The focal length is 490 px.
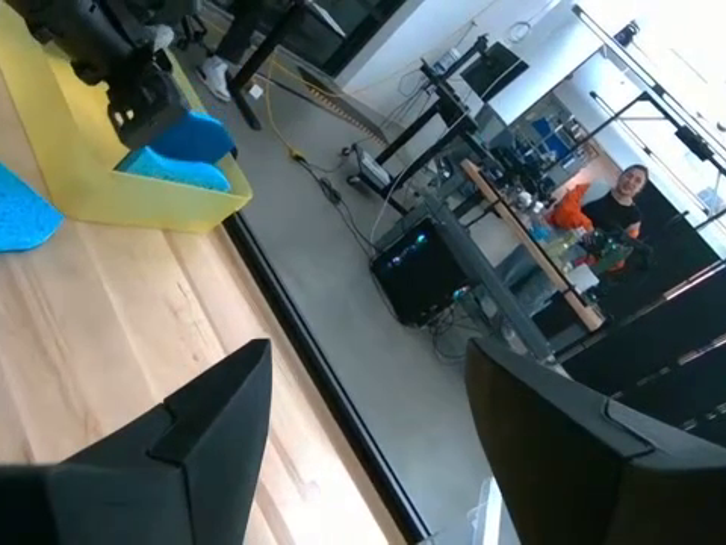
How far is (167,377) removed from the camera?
368 millimetres

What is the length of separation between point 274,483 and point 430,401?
2.355m

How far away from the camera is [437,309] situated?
295.1 centimetres

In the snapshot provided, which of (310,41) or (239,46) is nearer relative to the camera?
(239,46)

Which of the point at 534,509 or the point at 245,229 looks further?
the point at 245,229

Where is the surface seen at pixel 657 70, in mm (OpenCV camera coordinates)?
(2568, -1770, 4433)

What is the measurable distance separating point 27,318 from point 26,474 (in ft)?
1.118

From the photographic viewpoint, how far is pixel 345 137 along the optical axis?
4.538 m

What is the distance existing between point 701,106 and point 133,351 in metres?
5.155

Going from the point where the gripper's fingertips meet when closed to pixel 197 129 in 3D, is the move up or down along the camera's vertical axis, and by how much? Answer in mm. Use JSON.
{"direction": "up", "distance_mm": 155}

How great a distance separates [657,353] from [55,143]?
485.1cm

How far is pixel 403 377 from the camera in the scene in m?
2.578

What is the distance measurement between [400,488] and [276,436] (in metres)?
0.142

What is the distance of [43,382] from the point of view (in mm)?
292

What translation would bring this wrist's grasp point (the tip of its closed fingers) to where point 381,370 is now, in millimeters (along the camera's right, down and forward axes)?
(87, 468, 2352)

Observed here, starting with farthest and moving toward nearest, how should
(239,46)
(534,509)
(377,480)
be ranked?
(239,46)
(377,480)
(534,509)

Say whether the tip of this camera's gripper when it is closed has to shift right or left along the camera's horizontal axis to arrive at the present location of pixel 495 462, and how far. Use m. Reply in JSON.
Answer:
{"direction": "right", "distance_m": 0.022}

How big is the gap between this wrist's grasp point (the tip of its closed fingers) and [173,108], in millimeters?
297

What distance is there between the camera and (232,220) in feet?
1.827

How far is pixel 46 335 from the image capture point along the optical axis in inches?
12.28

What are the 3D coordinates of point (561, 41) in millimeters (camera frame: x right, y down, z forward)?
(1867, -2177, 4721)

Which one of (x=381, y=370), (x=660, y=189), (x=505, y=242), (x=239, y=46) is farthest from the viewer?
(x=660, y=189)

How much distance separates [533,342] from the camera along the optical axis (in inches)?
114.50

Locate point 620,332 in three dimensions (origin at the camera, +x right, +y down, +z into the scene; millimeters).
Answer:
(2251, 524, 4434)

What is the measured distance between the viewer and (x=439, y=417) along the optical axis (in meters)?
2.605

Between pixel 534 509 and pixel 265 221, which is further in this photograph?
pixel 265 221

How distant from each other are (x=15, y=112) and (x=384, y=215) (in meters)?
3.422
